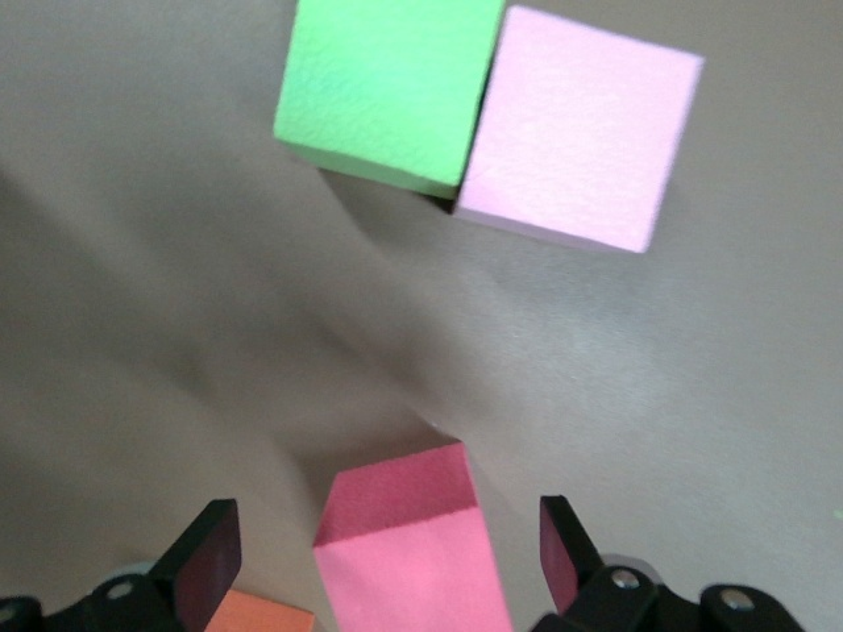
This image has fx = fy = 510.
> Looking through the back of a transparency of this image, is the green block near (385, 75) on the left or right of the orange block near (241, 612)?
left
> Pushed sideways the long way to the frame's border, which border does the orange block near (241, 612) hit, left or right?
right
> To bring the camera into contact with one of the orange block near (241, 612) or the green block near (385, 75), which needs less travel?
the green block
